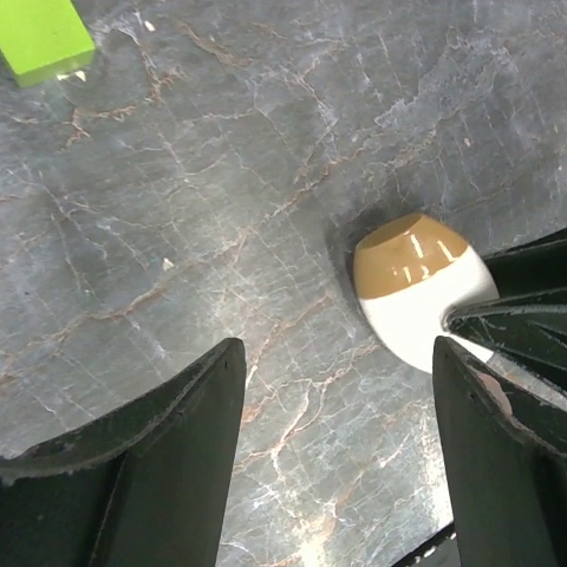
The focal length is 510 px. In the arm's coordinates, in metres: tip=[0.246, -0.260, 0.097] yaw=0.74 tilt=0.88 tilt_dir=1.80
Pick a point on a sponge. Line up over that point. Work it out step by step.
Sponge: pixel (38, 30)
Spot straight below the gripper: (237, 303)
Gap right in the picture ≈ -0.069 m
Gap up in the picture ≈ 0.094 m
Picture right, in the arm's axes = (cos(yaw), sin(yaw)) = (cos(0.74), sin(0.74)) = (0.738, 0.674)
Picture up, in the arm's axes = (-sin(yaw), cos(yaw)) = (-0.674, 0.738)
Move = gap right * picture right + gap up * picture up = -0.069 * (0.738, 0.674) + 0.094 * (-0.674, 0.738) = (-0.114, 0.023) m
Goal = tip + move = (0.246, -0.260) + (-0.114, 0.023) = (0.132, -0.237) m
Distance to move = sqrt((-0.114)^2 + 0.023^2) = 0.116 m
Lined up to begin with (within 0.02 m)? 0.116 >= 0.02, so no
